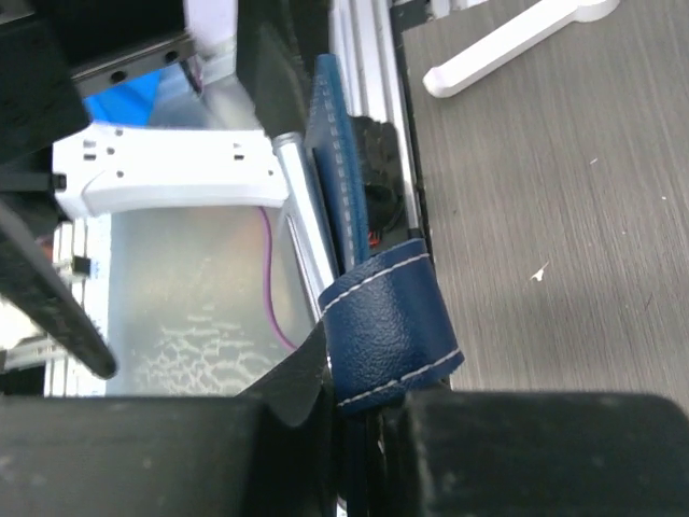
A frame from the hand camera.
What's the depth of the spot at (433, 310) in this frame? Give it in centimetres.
Estimated at 8.3 centimetres.

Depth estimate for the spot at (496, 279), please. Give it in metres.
About 0.453 metres.

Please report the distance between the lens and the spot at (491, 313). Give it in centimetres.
It's 44.9 centimetres away.

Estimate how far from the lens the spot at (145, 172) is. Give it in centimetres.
Roughly 34.8 centimetres.

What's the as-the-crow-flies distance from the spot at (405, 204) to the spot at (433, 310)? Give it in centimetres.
43.2 centimetres or so.

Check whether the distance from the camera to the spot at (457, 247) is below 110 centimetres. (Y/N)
Y.

